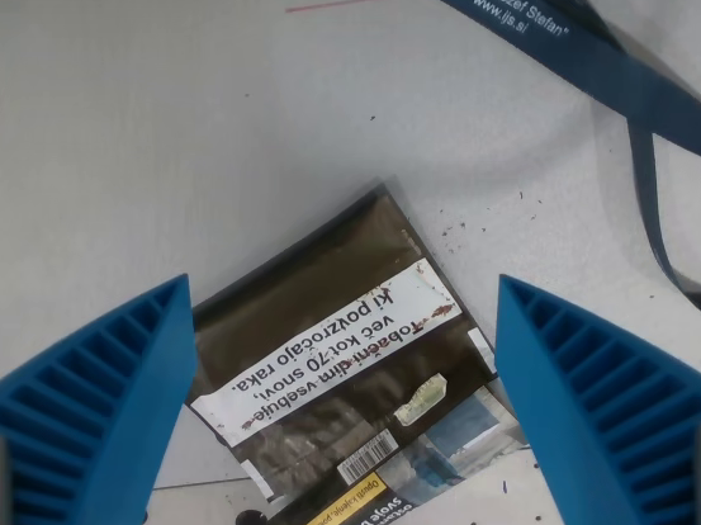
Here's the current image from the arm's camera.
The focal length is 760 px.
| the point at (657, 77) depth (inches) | 12 |
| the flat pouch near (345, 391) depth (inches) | 15 |
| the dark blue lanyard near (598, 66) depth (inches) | 12 |
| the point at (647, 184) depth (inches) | 14 |
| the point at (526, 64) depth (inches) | 13 |
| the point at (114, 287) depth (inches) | 15 |
